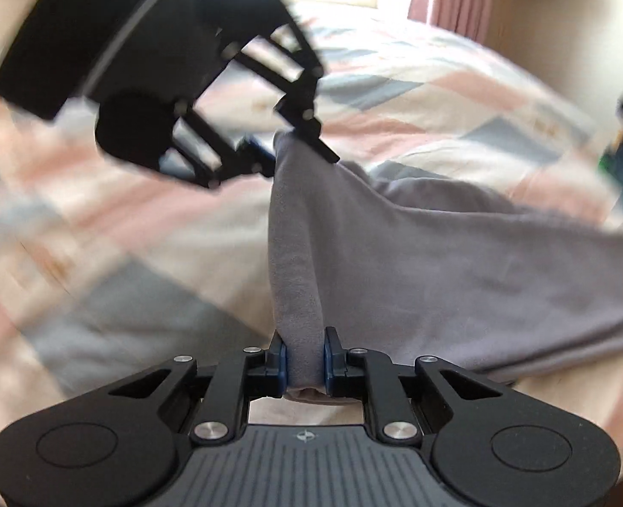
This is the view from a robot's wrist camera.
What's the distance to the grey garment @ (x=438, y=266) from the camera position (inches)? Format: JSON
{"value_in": 8.4}
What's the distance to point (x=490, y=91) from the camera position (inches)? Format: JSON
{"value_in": 18.7}
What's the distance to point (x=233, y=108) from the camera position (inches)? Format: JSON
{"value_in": 16.9}
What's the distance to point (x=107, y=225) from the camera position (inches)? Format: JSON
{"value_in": 10.3}
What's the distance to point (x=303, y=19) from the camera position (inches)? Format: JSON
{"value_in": 36.6}
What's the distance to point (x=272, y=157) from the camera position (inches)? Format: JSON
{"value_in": 8.4}
